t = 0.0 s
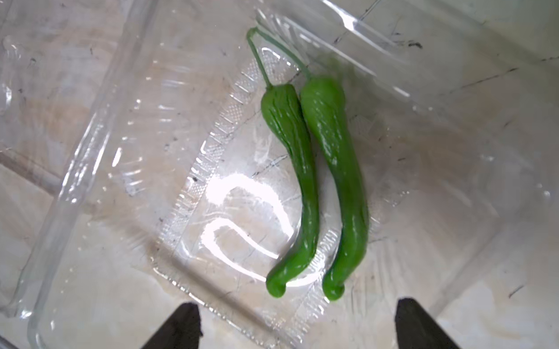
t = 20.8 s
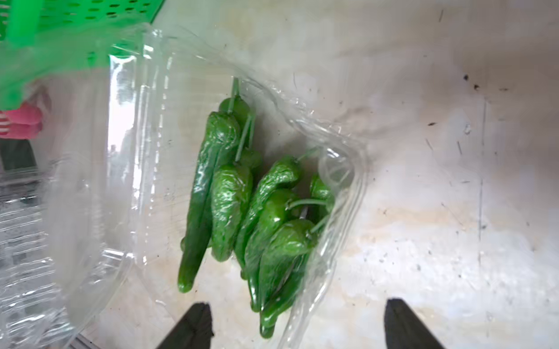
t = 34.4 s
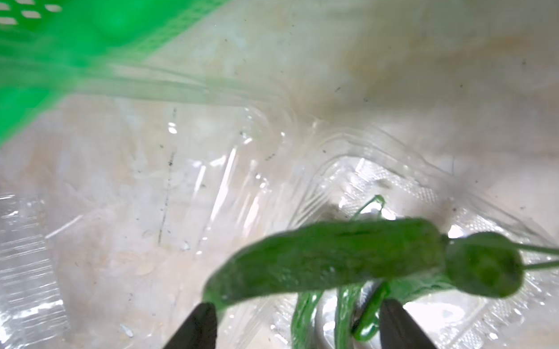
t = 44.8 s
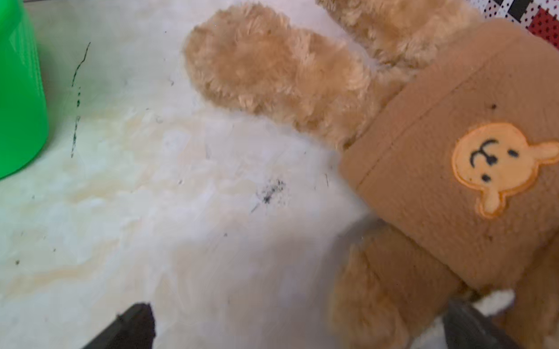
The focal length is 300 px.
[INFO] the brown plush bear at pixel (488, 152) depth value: 13.5 cm
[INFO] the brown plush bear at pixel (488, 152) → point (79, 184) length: 26.5 cm
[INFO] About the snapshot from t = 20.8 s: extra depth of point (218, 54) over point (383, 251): 4.8 cm
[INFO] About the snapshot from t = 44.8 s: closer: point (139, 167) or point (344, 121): Point (344, 121)
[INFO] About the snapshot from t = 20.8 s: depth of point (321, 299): 20.5 cm
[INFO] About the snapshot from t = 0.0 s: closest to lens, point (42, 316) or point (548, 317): Point (548, 317)
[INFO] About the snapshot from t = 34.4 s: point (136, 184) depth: 22.3 cm
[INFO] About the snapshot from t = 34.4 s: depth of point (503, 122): 12.4 cm
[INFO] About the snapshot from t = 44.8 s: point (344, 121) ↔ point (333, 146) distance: 1.8 cm
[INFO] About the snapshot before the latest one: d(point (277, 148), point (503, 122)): 10.8 cm
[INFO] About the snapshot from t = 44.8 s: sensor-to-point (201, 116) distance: 26.5 cm
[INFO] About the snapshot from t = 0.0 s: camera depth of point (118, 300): 20.1 cm
